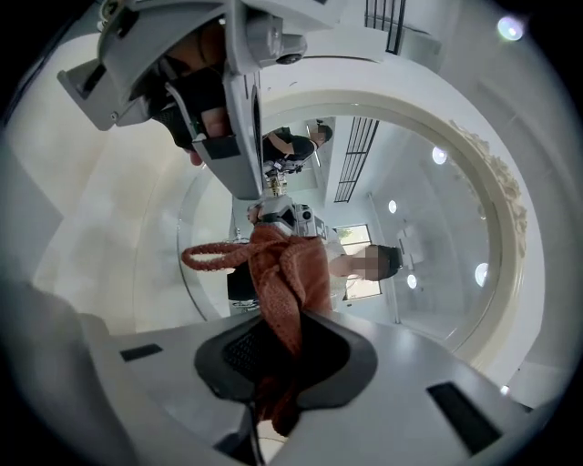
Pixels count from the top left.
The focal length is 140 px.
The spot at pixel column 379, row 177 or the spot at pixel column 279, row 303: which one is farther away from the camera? The spot at pixel column 379, row 177
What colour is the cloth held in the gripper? Reddish brown
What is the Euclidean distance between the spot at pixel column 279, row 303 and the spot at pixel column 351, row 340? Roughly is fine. 2 in
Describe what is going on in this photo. A gripper holds a bunched reddish-brown cloth in front of a round mirror with a pale, decorated frame. The mirror reflects a bright room with ceiling lights, a window and a person whose face is blurred out. Another grey gripper device, held by a hand, shows at the top left.
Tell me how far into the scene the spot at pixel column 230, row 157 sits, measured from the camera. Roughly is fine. 3 in
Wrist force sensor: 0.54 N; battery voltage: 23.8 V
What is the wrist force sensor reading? The wrist force sensor reads 0.54 N.
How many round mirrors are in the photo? One
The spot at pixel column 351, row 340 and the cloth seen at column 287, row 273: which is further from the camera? The cloth seen at column 287, row 273
